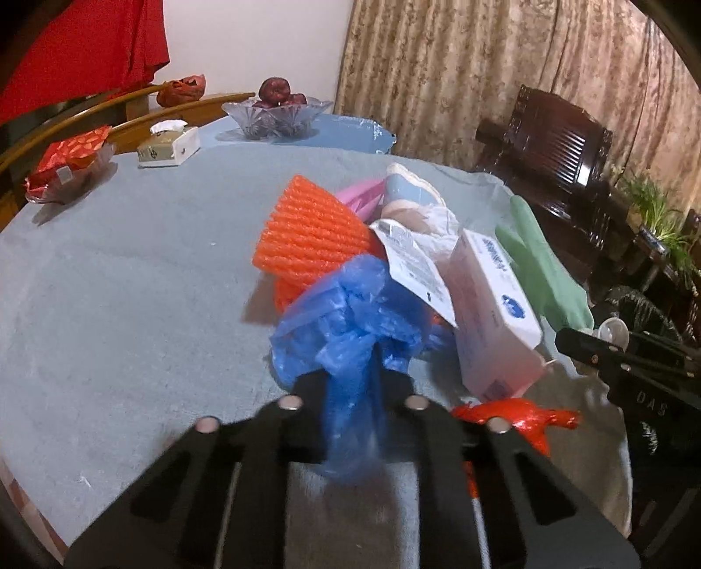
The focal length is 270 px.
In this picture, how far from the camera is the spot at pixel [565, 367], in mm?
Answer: 171 millimeters
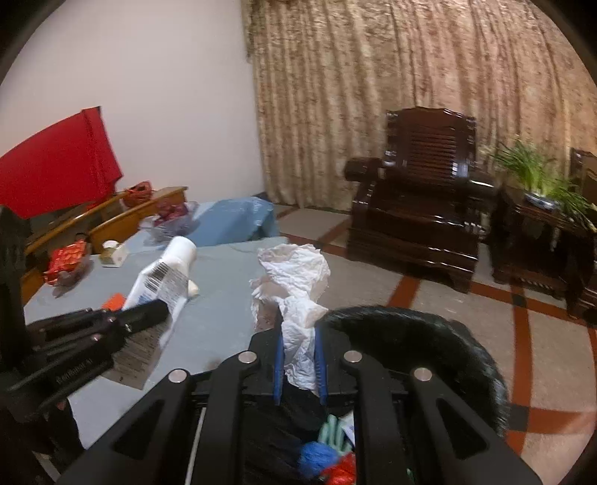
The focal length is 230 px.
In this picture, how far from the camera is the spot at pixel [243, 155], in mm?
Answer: 2367 millimeters
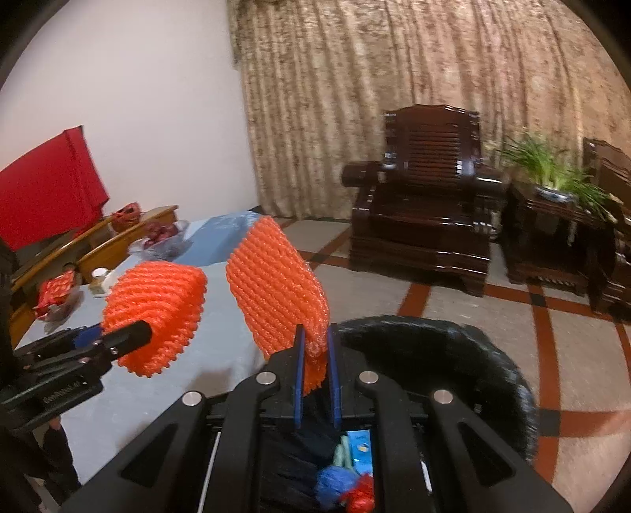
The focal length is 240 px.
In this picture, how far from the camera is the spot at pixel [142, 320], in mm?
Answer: 139 millimeters
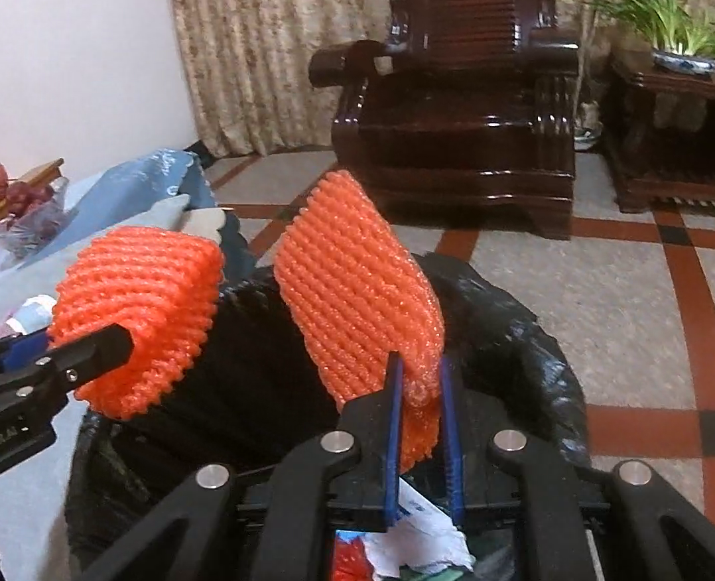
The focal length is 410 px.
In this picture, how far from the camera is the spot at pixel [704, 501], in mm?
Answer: 445 millimeters
